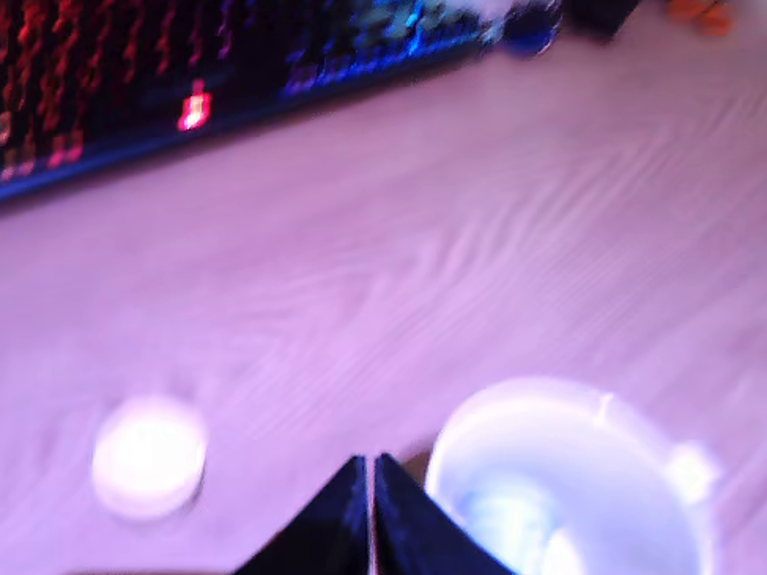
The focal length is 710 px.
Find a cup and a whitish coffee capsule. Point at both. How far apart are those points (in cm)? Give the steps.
Cup: at (572, 511), depth: about 24.9 cm
Whitish coffee capsule: at (150, 457), depth: about 23.8 cm
Offset across the image: about 14.6 cm
Depth offset = 24.9 - 23.8 = 1.1 cm
Distance = sqrt(offset across the image^2 + depth offset^2) = sqrt(14.6^2 + 1.1^2) = 14.6 cm
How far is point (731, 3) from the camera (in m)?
0.600
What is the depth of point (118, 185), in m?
0.383
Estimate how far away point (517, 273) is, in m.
0.374
